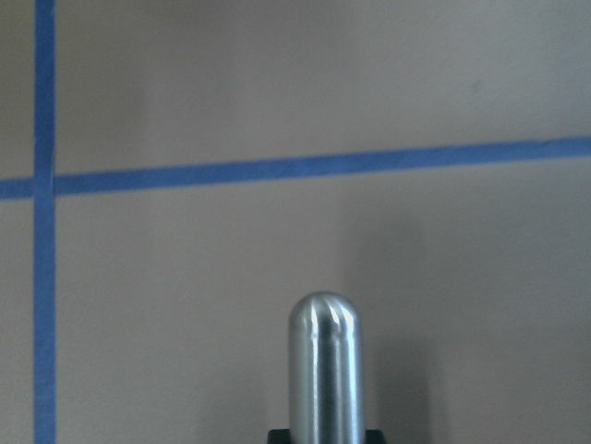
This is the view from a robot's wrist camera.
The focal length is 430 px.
farther from camera: the steel rod @ (324, 369) than the spot at (269, 272)?
=> No.
Is the spot at (460, 114) more than 30 centimetres from where the picture was taken?
=> No.
Along the viewing direction, how far away is the spot at (383, 203), in cm?
=> 18.6 centimetres.
Along the viewing direction, how far away is the spot at (451, 235), in cm?
=> It's 18.5 centimetres away.
